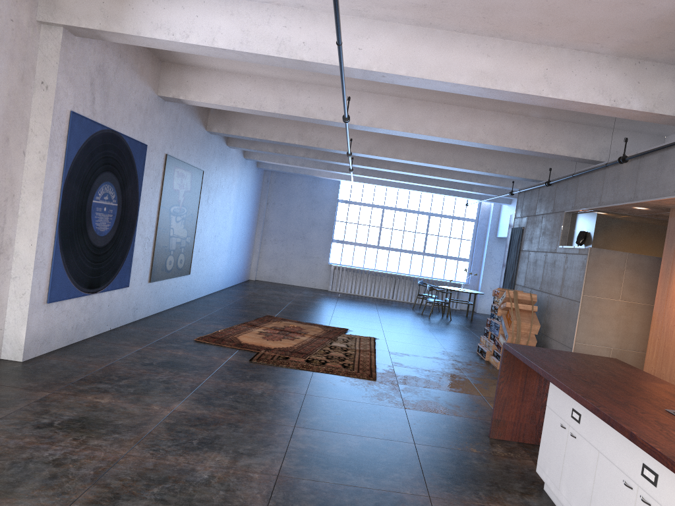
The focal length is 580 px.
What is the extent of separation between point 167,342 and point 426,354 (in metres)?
4.24

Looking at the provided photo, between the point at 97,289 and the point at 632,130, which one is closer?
the point at 97,289

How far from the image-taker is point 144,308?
952 cm

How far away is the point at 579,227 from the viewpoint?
30.1 feet

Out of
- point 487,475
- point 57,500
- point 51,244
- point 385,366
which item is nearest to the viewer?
point 57,500

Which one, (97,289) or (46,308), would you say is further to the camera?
(97,289)

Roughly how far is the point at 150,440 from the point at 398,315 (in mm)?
10682

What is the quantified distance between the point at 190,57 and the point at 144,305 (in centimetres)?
394

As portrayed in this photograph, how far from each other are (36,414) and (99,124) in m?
3.72

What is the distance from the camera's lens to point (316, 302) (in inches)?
596

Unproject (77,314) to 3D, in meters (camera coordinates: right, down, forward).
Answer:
(-3.50, 0.60, 7.18)

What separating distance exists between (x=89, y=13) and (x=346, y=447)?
4.91m

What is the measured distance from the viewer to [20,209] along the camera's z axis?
6010 millimetres

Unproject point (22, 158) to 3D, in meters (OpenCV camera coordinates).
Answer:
(-3.46, -1.09, 5.94)

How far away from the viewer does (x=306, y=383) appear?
6.90 meters

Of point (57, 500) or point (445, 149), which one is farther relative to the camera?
point (445, 149)

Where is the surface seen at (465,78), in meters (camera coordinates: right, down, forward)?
(1.04, -1.90, 5.89)

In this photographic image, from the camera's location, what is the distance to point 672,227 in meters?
7.18

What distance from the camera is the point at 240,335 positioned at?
9100 mm

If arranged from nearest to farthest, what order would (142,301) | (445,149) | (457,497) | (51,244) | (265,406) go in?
(457,497) < (265,406) < (51,244) < (142,301) < (445,149)

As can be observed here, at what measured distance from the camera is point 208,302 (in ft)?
40.7

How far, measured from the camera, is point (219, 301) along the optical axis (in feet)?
41.9

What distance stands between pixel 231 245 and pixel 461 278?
7776mm
